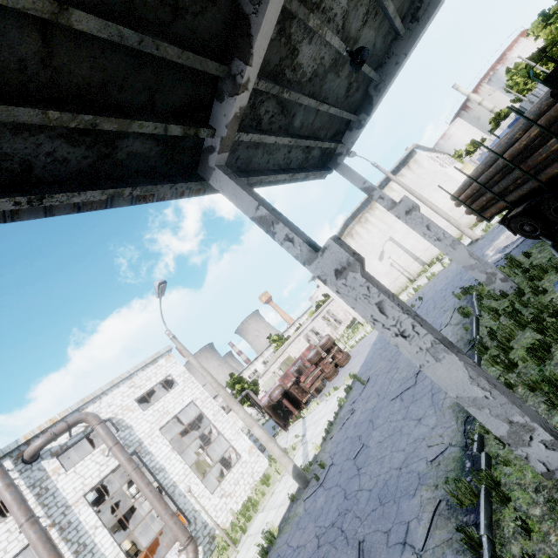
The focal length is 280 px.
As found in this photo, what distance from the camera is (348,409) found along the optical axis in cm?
1435

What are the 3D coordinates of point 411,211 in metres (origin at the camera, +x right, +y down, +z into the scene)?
(4.85, -2.48, 10.24)

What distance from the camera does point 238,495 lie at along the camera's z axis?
17.4m

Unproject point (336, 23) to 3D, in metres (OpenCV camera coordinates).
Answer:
(1.31, -5.84, 6.39)

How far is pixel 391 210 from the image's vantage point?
10.6m

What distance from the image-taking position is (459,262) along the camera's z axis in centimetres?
998

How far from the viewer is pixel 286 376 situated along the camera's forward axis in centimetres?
2855

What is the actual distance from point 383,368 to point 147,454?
14743mm

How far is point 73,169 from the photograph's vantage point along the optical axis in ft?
13.1

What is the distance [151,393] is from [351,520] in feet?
73.1

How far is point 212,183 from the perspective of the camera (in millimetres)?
5703

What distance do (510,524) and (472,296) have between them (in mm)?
9823

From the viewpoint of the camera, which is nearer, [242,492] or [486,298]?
[486,298]

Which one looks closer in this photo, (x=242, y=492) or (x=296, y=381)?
(x=242, y=492)

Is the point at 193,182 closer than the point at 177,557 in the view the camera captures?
Yes

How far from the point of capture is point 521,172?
880cm

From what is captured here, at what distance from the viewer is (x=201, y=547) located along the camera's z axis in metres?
15.1

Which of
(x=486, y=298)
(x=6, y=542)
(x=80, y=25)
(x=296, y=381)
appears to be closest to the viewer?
(x=80, y=25)

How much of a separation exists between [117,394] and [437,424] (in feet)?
61.1

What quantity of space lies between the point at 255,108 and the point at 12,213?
189 inches

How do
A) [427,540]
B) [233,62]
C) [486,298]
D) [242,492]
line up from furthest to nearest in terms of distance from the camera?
[242,492], [486,298], [427,540], [233,62]

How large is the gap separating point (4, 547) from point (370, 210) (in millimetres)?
31485

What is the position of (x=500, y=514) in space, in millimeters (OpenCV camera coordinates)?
(3475, 3708, 4387)
